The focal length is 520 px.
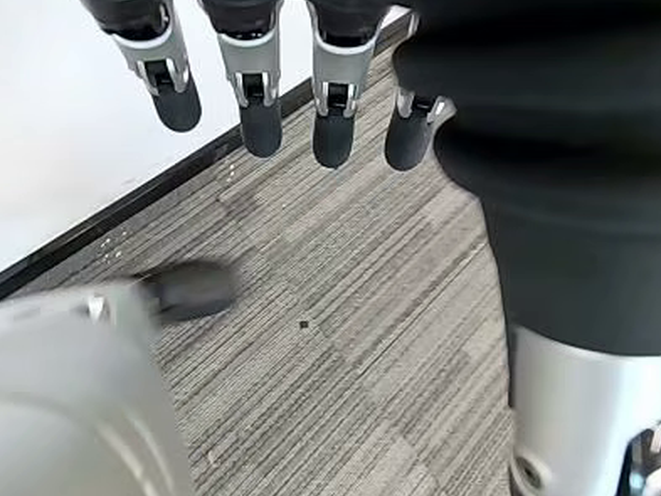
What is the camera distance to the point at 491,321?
82.8 centimetres

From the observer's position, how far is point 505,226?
0.07 meters

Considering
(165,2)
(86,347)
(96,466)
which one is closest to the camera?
(165,2)

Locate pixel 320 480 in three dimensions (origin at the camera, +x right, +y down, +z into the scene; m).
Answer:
(-0.012, 0.286, 0.631)

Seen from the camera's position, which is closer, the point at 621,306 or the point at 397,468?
the point at 621,306

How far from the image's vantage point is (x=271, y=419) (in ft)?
2.04

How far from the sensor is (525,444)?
0.281 feet

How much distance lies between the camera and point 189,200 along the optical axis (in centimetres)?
65.0

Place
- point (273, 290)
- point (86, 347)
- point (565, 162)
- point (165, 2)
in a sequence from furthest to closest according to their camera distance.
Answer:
point (273, 290) > point (86, 347) > point (165, 2) > point (565, 162)

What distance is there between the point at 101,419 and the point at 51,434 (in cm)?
1.9

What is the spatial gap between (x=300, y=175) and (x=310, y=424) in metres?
0.33

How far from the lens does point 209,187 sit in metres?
0.67

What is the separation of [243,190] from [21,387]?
1.725 feet

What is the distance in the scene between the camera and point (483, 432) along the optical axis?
0.77 metres

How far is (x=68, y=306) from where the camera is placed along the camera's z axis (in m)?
0.22

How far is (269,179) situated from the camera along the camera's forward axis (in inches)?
27.95

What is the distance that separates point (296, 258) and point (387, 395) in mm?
224

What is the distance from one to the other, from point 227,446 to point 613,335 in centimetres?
58.6

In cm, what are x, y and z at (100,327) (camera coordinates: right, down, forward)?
(-9.9, 3.4, 21.9)

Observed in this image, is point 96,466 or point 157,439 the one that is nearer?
point 96,466

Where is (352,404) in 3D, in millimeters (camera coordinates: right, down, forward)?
(29, 205, 678)

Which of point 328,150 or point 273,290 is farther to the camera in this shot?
point 273,290

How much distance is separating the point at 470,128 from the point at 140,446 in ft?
0.59
